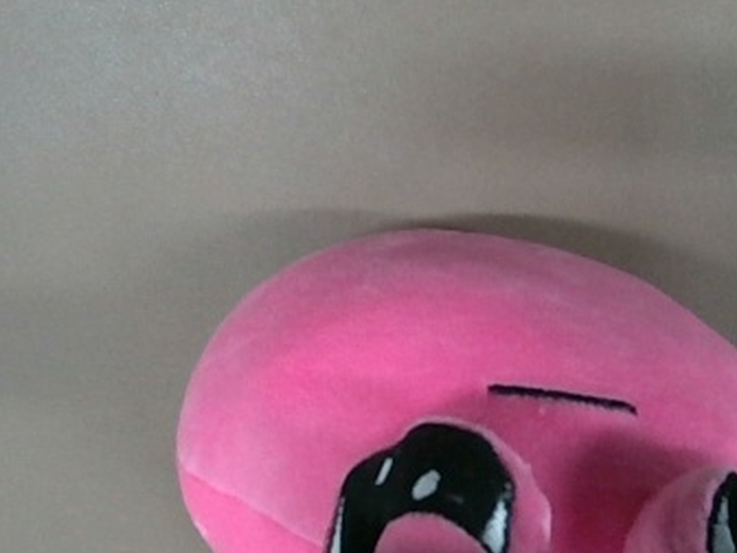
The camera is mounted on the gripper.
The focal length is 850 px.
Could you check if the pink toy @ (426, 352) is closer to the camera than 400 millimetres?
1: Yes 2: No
1
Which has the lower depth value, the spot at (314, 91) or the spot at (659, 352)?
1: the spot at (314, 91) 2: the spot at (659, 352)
2
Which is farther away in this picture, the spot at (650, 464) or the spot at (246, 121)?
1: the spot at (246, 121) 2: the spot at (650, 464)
1
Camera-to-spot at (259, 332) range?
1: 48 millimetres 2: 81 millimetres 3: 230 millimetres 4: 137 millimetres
3
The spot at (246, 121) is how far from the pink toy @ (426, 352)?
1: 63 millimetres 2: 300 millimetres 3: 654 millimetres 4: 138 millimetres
4
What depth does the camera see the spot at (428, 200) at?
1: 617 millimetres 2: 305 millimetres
2
